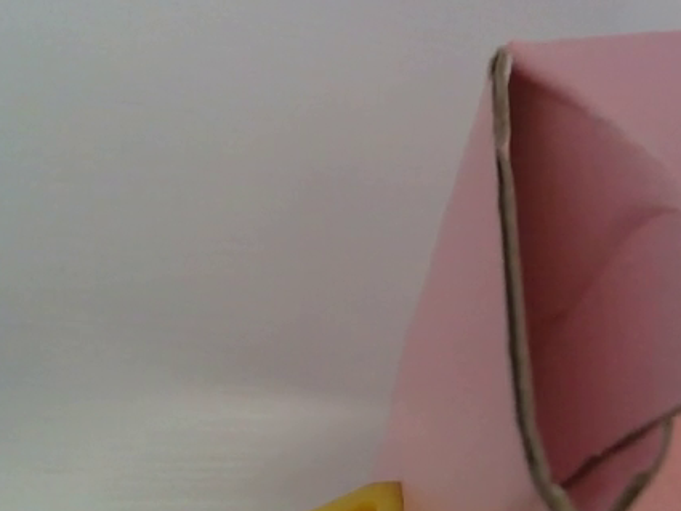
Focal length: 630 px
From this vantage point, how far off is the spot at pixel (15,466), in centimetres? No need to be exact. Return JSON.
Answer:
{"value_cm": 17}
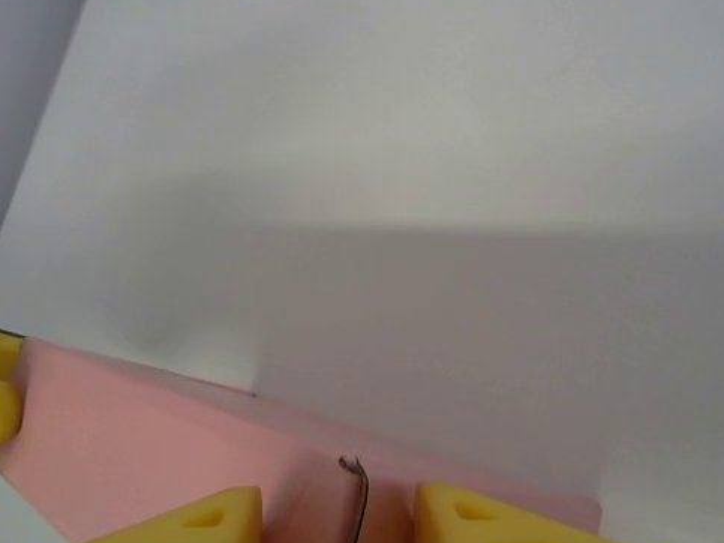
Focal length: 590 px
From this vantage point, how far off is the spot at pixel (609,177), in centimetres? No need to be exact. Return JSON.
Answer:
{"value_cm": 18}
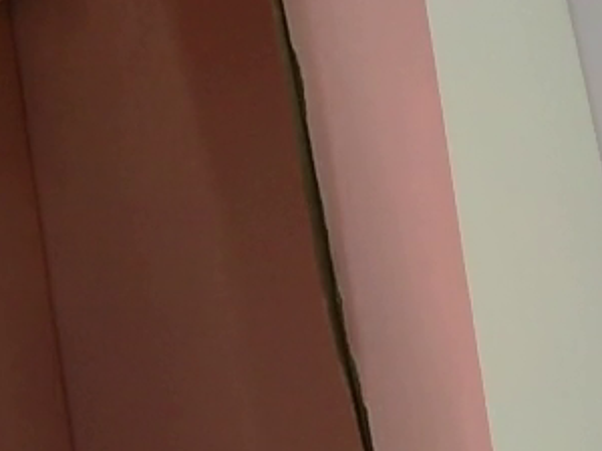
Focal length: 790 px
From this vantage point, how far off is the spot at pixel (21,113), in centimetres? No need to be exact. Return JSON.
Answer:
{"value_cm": 17}
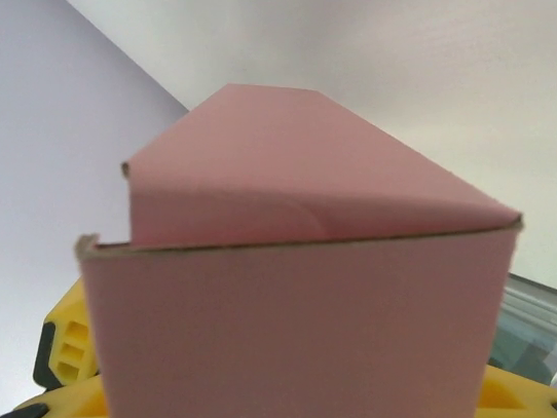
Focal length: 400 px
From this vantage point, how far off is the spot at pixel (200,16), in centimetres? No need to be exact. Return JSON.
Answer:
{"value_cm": 28}
